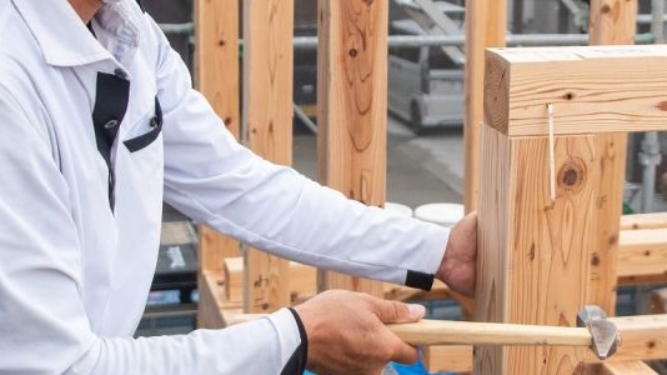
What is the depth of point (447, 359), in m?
3.77
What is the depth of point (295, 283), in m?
4.11
